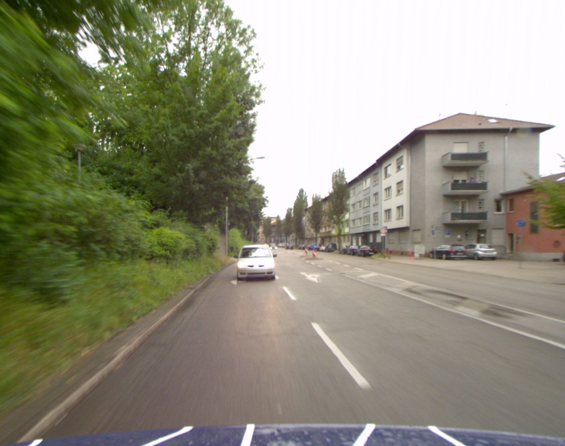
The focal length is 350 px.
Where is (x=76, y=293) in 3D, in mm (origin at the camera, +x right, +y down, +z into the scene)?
(-3266, 1111, 5254)

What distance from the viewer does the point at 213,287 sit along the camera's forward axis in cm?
1354

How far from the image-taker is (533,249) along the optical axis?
114ft

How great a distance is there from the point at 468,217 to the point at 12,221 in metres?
38.6

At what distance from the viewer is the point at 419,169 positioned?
40.4 m

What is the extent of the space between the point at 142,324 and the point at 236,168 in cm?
1472

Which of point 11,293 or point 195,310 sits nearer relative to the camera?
point 11,293

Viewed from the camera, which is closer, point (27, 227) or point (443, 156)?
point (27, 227)

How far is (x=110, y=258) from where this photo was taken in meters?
8.44

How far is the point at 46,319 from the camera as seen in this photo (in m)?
5.12

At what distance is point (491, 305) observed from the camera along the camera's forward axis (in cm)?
968

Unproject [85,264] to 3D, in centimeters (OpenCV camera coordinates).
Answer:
(-480, 101, 816)

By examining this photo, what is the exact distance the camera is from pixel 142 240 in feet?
37.0

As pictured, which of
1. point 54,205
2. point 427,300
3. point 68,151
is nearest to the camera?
point 68,151

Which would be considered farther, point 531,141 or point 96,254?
point 531,141

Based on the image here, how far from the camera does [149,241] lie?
13.2m

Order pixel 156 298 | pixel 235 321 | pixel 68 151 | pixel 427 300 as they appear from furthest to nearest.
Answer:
pixel 427 300
pixel 156 298
pixel 235 321
pixel 68 151

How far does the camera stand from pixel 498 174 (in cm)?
3857

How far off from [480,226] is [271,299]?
3395cm

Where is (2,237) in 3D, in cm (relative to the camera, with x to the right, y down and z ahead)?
(-362, 18, 425)

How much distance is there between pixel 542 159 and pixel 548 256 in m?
11.0

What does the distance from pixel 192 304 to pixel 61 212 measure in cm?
523

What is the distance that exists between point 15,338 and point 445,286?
540 inches
